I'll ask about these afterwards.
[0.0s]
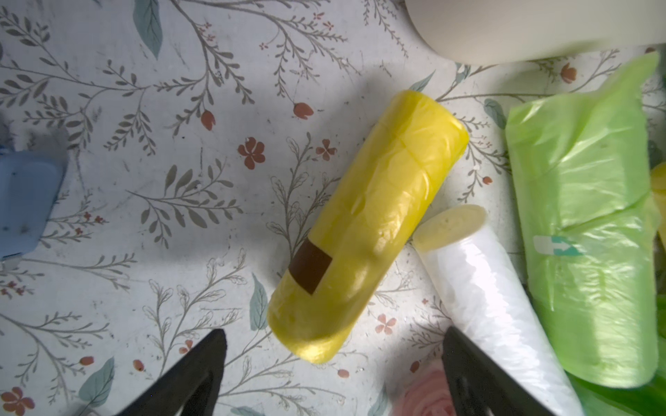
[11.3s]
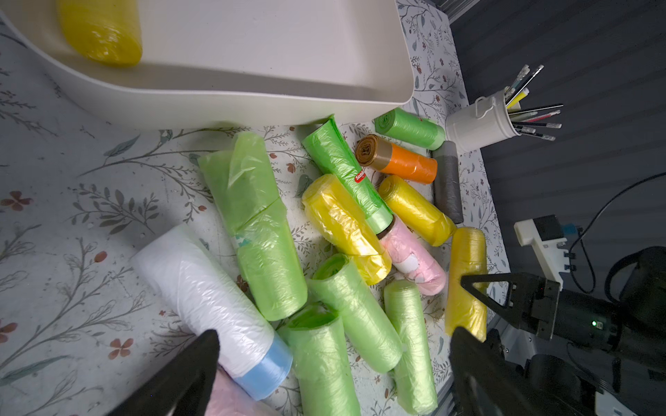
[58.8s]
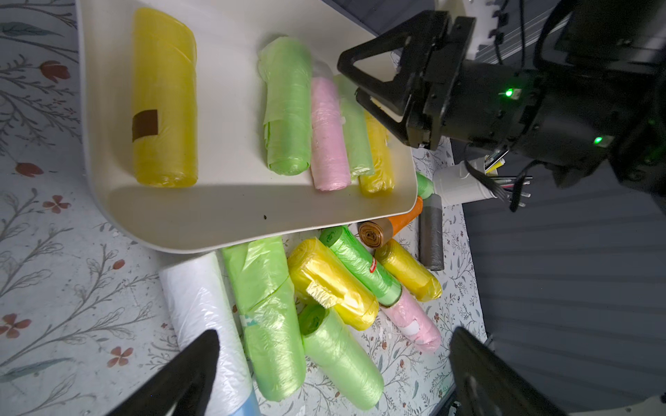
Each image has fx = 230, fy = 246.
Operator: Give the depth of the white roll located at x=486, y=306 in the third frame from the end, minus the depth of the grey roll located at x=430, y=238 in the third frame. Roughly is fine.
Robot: -14 inches
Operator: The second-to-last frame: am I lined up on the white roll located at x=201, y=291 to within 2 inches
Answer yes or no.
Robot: No
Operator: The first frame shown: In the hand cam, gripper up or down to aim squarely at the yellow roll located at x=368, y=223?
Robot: Up
